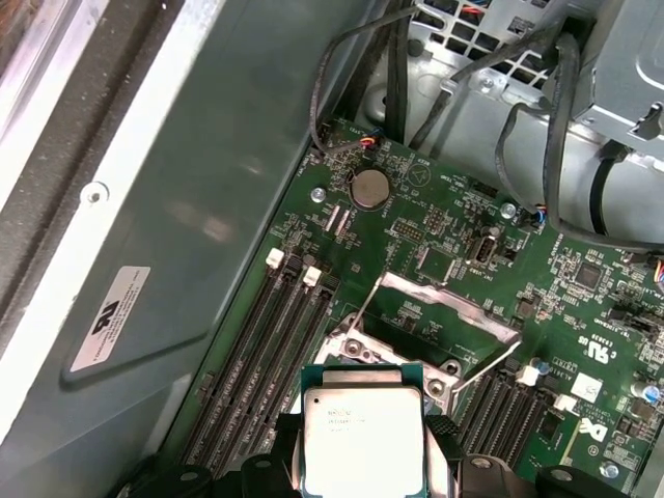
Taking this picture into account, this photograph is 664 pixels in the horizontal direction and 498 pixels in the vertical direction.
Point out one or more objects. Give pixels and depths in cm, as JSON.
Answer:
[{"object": "cpu", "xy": [361, 436], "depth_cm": 12.8}]

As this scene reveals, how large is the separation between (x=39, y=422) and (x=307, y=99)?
16.0 cm

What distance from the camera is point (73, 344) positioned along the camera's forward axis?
99 millimetres

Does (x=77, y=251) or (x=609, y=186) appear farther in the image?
(x=609, y=186)

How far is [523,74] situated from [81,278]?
23.1 cm

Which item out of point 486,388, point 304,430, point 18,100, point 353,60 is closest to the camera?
point 304,430

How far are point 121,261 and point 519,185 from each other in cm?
21.1

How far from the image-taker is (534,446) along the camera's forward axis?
20.6 centimetres

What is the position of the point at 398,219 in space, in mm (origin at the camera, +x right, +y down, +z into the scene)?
(36, -19, 219)

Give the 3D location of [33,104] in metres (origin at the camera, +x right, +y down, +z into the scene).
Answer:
(-0.188, -0.095, 0.256)

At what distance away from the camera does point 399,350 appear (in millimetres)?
214

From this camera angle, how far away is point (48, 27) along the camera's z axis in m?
0.260

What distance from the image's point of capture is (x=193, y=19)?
7.4 cm

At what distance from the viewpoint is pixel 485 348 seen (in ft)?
0.699

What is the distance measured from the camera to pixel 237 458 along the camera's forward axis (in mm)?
214

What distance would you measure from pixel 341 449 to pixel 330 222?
0.397 ft

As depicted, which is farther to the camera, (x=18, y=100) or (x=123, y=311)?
(x=18, y=100)

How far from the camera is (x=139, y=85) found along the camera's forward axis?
0.073 metres
